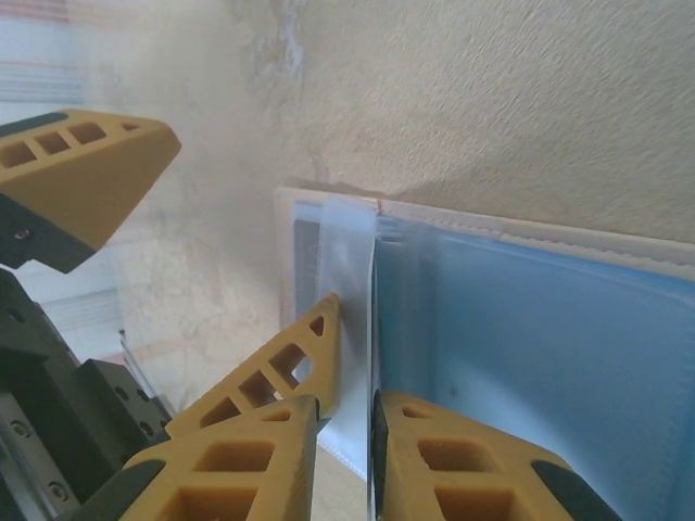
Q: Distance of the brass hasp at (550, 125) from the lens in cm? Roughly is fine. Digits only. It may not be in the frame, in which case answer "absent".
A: absent
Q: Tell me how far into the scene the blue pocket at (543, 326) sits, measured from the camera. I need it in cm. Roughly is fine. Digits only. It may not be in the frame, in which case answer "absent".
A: 9
